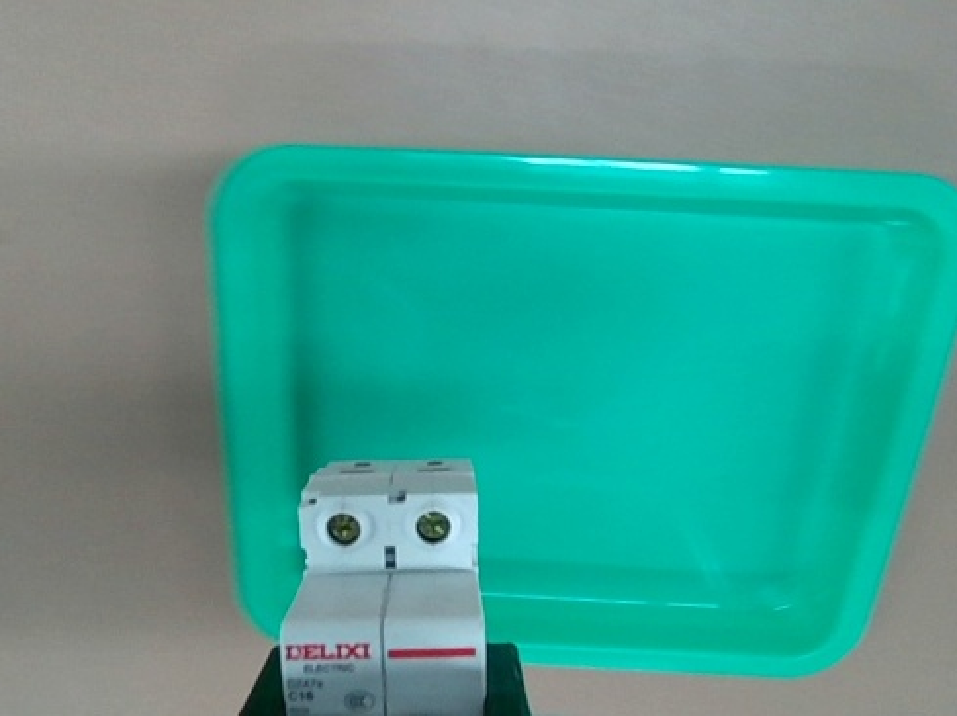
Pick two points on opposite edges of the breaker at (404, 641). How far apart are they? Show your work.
Physical size ≈ 3.5 cm
Edges: (283, 649), (484, 637)
Size in the image = √((484 − 283)² + (649 − 637)²) = 201 px
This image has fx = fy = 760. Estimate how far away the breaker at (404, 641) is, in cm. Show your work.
Depth = focal length × physical size ÷ size in the image = 760 × 3.5 ÷ 201 = 13.2 cm
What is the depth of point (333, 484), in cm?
15.8
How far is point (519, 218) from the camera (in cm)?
34.8
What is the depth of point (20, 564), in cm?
43.5
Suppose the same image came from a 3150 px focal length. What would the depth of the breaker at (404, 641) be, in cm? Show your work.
Depth = focal length × physical size ÷ size in the image = 3150 × 3.5 ÷ 201 = 54.9 cm
